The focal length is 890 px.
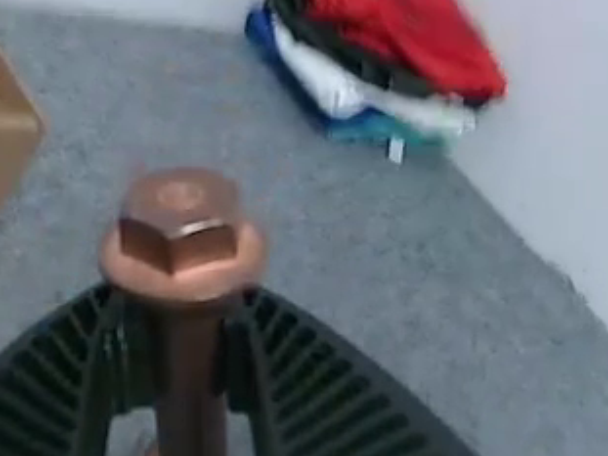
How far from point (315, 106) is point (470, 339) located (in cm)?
20.0

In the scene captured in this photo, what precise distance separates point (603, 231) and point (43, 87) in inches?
18.20

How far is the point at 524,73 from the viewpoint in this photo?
2.489ft

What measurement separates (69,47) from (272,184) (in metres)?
0.147

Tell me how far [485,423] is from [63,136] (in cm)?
27.6

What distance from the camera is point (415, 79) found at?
691 mm

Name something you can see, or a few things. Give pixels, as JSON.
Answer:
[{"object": "bolt", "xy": [182, 245]}]

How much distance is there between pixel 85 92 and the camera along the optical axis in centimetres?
49.0

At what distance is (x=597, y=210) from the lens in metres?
0.730

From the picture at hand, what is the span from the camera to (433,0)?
2.551 ft

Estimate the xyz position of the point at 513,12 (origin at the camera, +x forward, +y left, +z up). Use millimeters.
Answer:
(761, -177, 183)

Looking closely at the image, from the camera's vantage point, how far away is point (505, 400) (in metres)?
0.534

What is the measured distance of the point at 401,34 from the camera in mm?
706

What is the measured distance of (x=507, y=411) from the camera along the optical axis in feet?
1.733

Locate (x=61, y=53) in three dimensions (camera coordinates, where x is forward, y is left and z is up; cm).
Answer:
(50.4, 14.2, 10.1)
